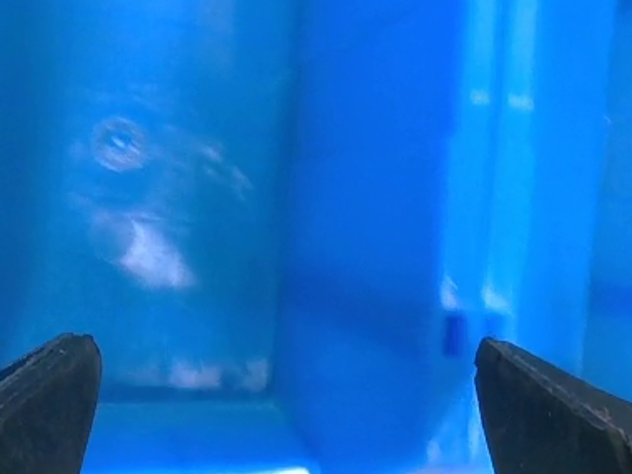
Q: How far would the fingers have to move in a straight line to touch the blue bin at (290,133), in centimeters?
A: My estimate: 12.0 cm.
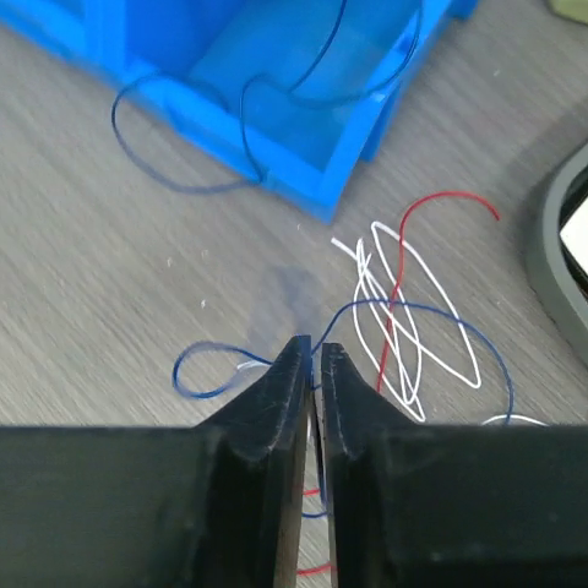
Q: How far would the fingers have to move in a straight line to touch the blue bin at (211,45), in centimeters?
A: My estimate: 26.9 cm.
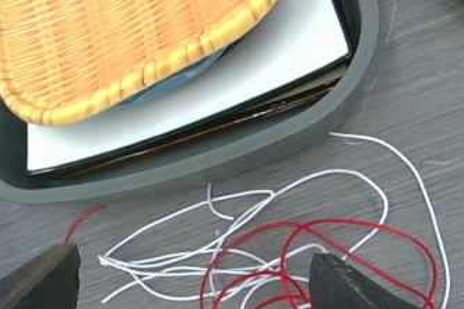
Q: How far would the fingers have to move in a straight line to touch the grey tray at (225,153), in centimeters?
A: My estimate: 13.1 cm.
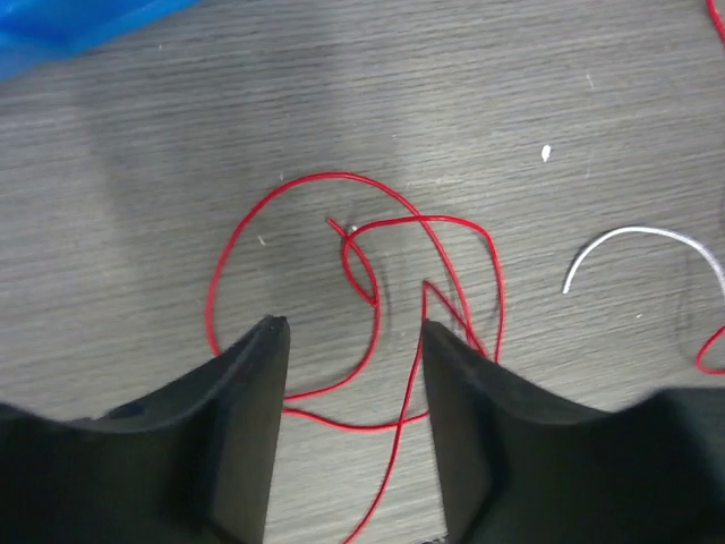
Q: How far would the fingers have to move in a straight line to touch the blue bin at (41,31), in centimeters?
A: My estimate: 11.1 cm.
